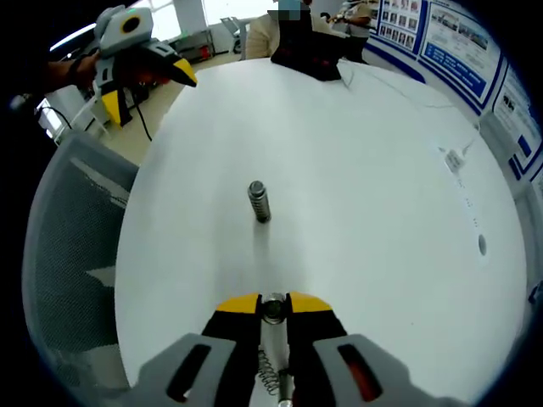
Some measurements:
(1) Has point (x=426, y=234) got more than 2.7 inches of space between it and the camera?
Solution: yes
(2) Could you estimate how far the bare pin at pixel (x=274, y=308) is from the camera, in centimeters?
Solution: 10.0 centimeters
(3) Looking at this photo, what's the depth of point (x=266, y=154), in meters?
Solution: 0.228 meters
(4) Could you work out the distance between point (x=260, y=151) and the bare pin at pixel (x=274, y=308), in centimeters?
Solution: 19.4 centimeters
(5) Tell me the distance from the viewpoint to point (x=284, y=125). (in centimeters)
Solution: 25.5 centimeters
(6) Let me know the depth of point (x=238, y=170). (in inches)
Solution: 8.6 inches
